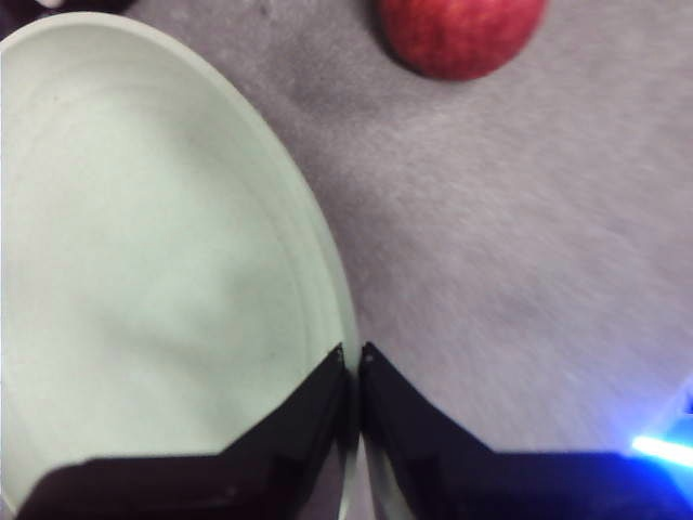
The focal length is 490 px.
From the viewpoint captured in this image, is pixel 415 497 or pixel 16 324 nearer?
pixel 415 497

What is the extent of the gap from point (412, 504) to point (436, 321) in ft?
0.480

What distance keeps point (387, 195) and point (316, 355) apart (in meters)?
0.096

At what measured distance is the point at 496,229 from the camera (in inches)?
8.64

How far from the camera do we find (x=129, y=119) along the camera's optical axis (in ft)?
0.528

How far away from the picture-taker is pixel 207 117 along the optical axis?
146 millimetres

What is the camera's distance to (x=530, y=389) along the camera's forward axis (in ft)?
0.679

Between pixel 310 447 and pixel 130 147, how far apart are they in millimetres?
128

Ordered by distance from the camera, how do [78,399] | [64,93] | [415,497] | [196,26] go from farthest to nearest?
1. [196,26]
2. [78,399]
3. [64,93]
4. [415,497]

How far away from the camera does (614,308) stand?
8.26 inches

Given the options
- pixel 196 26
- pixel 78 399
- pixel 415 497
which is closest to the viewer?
pixel 415 497

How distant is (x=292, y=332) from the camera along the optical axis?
15.9 cm

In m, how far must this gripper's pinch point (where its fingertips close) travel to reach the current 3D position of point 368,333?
0.084

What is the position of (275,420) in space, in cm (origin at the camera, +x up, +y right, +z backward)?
(-2.9, -1.4, -9.0)

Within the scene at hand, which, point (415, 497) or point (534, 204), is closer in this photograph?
point (415, 497)

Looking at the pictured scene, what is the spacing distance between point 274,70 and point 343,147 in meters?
0.053

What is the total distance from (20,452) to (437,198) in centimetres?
20.6

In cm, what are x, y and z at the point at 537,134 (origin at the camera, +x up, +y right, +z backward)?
(5.8, 8.4, -22.5)

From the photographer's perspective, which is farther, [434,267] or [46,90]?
[434,267]

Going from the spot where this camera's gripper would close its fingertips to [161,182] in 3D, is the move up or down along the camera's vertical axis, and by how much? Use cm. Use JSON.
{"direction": "up", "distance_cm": 5.3}

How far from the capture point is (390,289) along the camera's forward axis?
21.8cm

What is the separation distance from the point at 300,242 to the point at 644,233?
157 mm

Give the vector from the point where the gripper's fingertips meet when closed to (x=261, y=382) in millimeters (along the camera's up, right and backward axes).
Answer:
(-15, -32, -35)

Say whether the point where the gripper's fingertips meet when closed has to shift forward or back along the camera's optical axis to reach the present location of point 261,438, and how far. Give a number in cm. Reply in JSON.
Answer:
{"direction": "back", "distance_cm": 4.9}

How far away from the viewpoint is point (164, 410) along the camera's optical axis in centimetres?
18.7

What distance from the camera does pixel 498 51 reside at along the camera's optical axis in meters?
0.193

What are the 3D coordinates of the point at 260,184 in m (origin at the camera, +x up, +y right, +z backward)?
(0.023, -0.028, -0.149)
